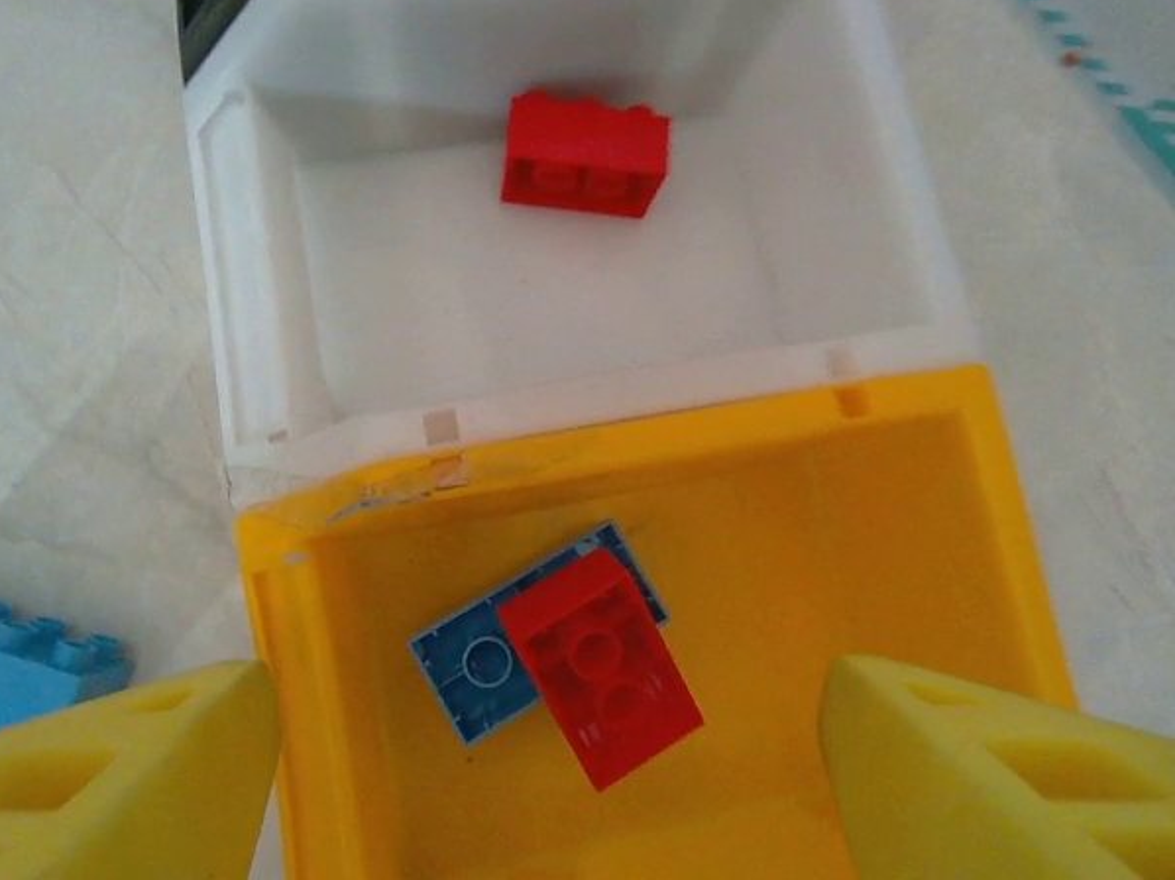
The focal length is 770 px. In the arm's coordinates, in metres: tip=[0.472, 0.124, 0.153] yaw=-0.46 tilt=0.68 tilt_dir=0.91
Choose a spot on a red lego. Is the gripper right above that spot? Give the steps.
Red lego: pixel (592, 649)
Where the gripper would land: (480, 632)
Gap right in the image ≈ 0.026 m
Gap up in the image ≈ -0.003 m
Image right, in the arm's axes = (cos(yaw), sin(yaw)) = (cos(-0.46), sin(-0.46)) = (0.896, -0.444)
Image up, in the arm's axes = (-sin(yaw), cos(yaw)) = (0.444, 0.896)
Move = gap right × image right + gap up × image up = 0.026 × (0.896, -0.444) + (-0.003) × (0.444, 0.896) = (0.022, -0.014) m
New position = tip + move = (0.472, 0.124) + (0.022, -0.014) = (0.494, 0.110) m
Distance to move = √(0.022² + (-0.014)²) = 0.026 m
Lined up (within 0.02 m)? 0.026 ≥ 0.02, so no
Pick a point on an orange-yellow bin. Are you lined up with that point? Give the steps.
Orange-yellow bin: pixel (810, 527)
Where the gripper would land: (480, 632)
Gap right in the image ≈ 0.103 m
Gap up in the image ≈ 0.028 m
Image right, in the arm's axes = (cos(yaw), sin(yaw)) = (cos(-0.46), sin(-0.46)) = (0.896, -0.444)
Image up, in the arm's axes = (-sin(yaw), cos(yaw)) = (0.444, 0.896)
Move = gap right × image right + gap up × image up = 0.103 × (0.896, -0.444) + 0.028 × (0.444, 0.896) = (0.105, -0.021) m
New position = tip + move = (0.472, 0.124) + (0.105, -0.021) = (0.577, 0.103) m
Distance to move = √(0.105² + (-0.021)²) = 0.107 m
Lined up (within 0.02 m)? 0.107 ≥ 0.02, so no
